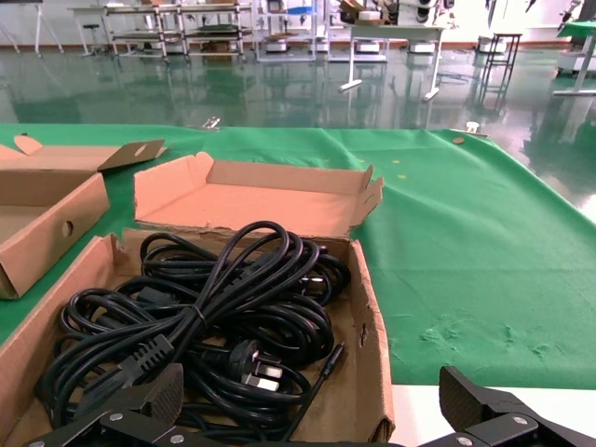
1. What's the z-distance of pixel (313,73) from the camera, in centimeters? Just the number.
409.7
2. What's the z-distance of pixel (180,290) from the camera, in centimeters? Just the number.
30.8
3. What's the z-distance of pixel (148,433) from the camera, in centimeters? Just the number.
9.1
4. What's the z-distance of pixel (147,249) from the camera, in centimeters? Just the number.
35.9
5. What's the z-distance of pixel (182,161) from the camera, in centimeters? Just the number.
48.3
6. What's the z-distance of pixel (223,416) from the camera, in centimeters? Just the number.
23.6
